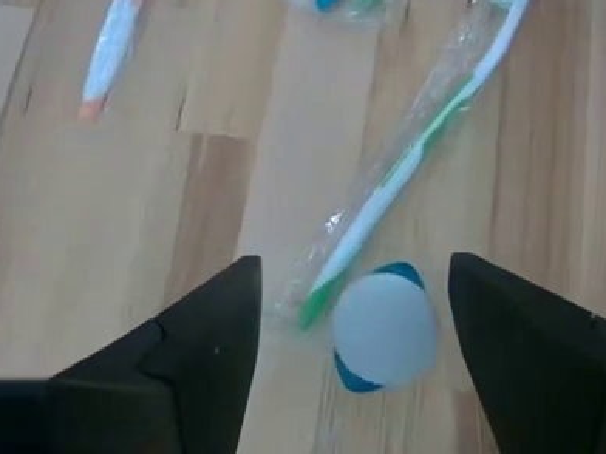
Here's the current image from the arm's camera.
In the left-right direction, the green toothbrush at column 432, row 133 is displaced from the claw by 36mm to the right.
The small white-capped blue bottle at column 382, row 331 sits 14mm from the gripper's fingertips.
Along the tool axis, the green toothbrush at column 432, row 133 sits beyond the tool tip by 97mm.
